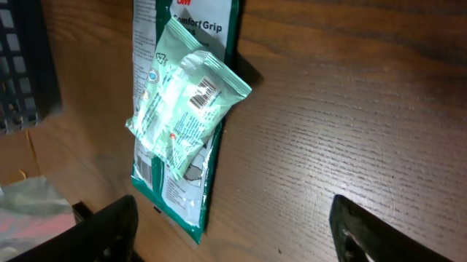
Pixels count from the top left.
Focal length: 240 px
Question: The distance from the gripper fingertips to the printed barcode @ (206, 92) is what (inches)? No need to be exact. Reply in plain English.
Answer: 4 in in a straight line.

